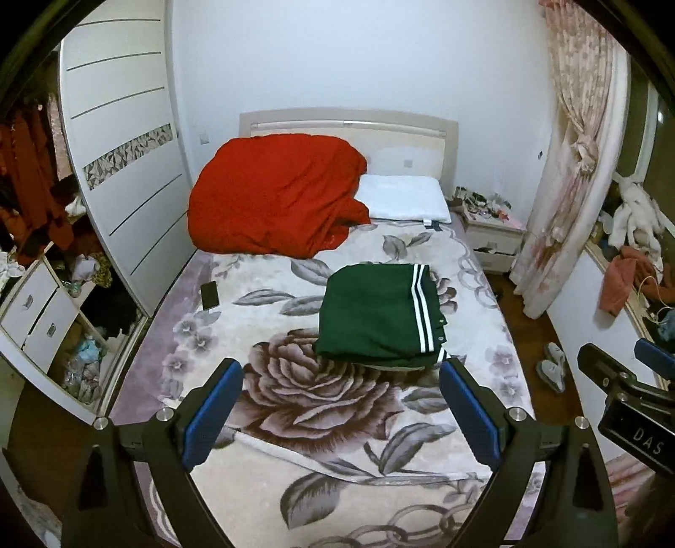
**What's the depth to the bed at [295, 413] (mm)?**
Approximately 610 mm.

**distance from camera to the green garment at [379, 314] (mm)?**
The depth is 625 mm.

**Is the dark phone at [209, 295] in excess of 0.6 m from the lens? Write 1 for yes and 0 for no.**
1

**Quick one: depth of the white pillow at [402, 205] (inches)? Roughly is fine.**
I'd say 51 in.

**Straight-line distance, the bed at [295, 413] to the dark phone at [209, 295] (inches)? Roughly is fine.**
approx 23 in

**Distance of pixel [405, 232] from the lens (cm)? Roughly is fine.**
Approximately 124 cm.

